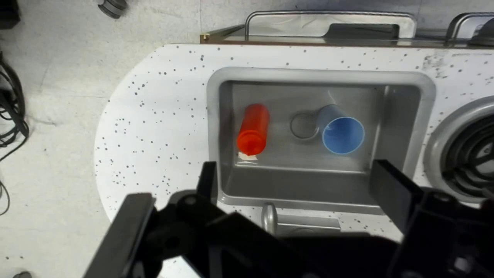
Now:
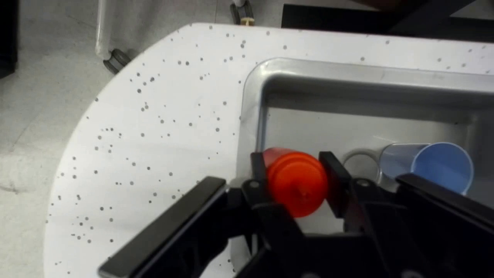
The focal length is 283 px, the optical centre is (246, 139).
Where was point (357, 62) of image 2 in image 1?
[284, 66]
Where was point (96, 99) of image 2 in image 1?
[109, 100]
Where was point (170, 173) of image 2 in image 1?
[166, 144]
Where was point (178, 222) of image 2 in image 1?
on the gripper
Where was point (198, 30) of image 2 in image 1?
[168, 49]
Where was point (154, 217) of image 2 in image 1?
[162, 170]
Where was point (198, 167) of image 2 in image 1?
[183, 140]
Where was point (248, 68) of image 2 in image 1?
[208, 75]
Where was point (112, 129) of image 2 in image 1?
[123, 119]
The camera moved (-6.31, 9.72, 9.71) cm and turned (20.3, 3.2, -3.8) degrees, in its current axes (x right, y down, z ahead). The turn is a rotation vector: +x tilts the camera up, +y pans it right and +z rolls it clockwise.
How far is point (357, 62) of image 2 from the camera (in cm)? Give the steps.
In image 1: (284, 66)
Lens distortion: small
Corrected for the turn = (284, 66) rotated by (-20.3, -3.2, 3.8) degrees = (268, 170)
Disparity in y = 170 − 62 = 108 px
Pixels from centre = 170 − 139 = 31 px
Depth = (focal length × move down − pixels from centre × move ahead) ÷ disparity = (283 × 9.72 − 31 × 9.71) ÷ 108 = (2750.76 − 301.01) ÷ 108 = 2449.75 ÷ 108 = 22.7 cm
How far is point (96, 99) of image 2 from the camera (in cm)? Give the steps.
In image 1: (109, 100)
Lens distortion: small
Corrected for the turn = (109, 100) rotated by (-20.3, -3.2, 3.8) degrees = (87, 192)
Disparity in y = 192 − 99 = 93 px
Pixels from centre = 192 − 139 = 53 px
Depth = (focal length × move down − pixels from centre × move ahead) ÷ disparity = (283 × 9.72 − 53 × 9.71) ÷ 93 = (2750.76 − 514.63) ÷ 93 = 2236.13 ÷ 93 = 24.0 cm
